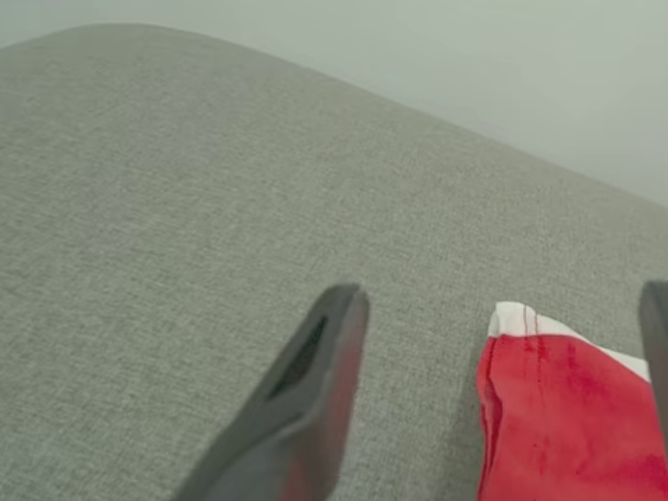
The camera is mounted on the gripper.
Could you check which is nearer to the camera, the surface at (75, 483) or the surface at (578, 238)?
The surface at (75, 483)
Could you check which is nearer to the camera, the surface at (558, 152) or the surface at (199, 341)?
The surface at (199, 341)
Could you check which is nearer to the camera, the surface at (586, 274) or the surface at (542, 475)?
The surface at (542, 475)
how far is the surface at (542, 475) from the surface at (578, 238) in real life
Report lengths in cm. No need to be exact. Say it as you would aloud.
Eighteen centimetres
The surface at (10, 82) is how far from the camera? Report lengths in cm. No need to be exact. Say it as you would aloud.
Thirty-seven centimetres
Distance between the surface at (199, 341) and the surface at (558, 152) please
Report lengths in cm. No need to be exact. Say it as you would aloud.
Forty-six centimetres
